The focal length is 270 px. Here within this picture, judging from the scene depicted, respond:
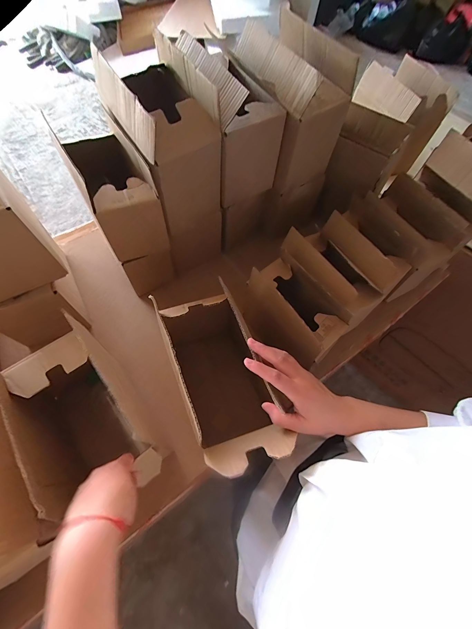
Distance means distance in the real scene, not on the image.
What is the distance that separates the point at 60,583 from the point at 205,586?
46.06 inches

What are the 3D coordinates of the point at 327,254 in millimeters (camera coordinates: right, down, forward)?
(191, -125, 566)

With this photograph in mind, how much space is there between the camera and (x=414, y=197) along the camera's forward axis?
597 mm

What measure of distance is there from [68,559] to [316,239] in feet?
1.94

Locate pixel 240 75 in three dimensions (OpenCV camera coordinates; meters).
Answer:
(0.009, -0.476, 0.537)

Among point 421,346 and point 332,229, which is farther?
point 421,346

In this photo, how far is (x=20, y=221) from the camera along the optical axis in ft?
1.22

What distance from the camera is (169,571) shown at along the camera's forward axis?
40.06 inches

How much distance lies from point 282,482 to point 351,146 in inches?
26.67

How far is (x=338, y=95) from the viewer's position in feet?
1.65

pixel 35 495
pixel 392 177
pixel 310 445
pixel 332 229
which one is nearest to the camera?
pixel 35 495

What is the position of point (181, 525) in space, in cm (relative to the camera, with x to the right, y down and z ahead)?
(-21.6, 84.3, 108.1)

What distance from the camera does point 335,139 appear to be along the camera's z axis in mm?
579

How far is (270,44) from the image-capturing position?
0.47 meters

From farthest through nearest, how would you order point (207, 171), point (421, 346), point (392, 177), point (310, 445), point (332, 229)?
point (421, 346), point (392, 177), point (332, 229), point (207, 171), point (310, 445)

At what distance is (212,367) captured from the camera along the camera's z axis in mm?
589

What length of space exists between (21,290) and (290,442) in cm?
49.0

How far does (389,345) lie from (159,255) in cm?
100.8

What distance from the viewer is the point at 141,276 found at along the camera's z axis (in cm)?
59.7

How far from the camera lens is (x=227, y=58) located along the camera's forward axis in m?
0.53

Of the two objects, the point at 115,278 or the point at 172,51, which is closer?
the point at 172,51

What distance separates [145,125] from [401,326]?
3.520ft

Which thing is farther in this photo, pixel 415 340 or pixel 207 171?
pixel 415 340
